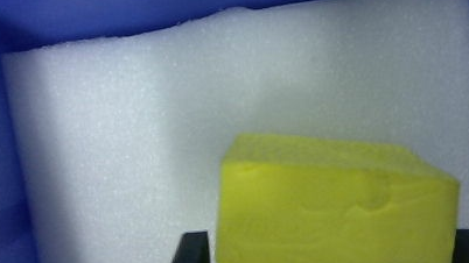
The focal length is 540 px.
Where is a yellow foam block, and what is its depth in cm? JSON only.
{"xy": [336, 230], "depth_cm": 13.3}
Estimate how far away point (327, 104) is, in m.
0.20
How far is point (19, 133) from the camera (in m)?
0.19
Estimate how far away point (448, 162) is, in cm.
19.5
